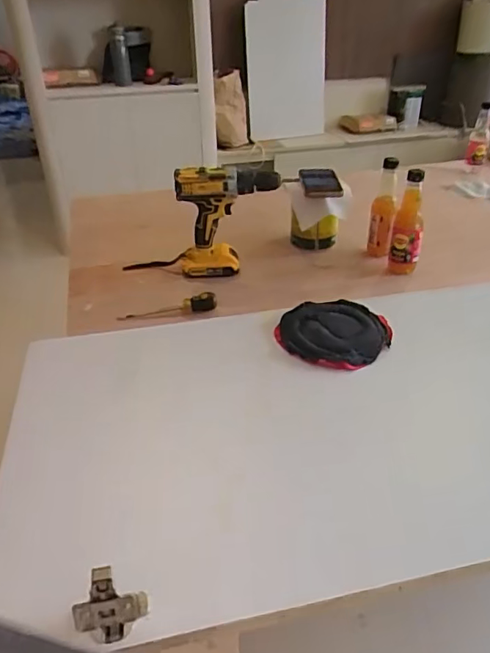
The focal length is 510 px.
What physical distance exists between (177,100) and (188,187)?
6.364ft

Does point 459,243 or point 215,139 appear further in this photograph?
point 215,139

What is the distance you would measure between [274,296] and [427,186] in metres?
0.710

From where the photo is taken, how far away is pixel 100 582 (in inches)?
15.90

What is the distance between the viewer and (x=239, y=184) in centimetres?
92.5

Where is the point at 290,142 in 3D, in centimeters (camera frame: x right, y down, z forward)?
(24.5, -99.7, 278.5)

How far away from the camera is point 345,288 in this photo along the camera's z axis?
984 mm

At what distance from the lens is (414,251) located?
967 millimetres

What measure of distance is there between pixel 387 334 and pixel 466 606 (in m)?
0.771

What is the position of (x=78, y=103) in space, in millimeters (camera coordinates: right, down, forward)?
(-846, -1138, 2615)

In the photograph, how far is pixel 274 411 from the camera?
0.771 m

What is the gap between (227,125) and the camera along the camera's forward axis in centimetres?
275.0

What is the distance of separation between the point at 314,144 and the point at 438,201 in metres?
1.596

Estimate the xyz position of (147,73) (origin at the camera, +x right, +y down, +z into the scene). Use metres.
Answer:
(-0.490, -1.269, 2.570)

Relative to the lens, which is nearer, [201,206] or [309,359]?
[309,359]

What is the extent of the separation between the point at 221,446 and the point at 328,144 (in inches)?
92.06

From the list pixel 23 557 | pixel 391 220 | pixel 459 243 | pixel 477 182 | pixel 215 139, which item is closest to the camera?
pixel 23 557

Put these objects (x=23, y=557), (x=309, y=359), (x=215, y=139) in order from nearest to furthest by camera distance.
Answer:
(x=309, y=359), (x=23, y=557), (x=215, y=139)

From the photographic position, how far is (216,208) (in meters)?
0.958

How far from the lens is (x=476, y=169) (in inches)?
61.79

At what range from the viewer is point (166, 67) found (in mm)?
2636

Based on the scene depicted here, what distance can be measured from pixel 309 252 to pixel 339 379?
45.6cm

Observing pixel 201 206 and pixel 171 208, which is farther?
pixel 171 208
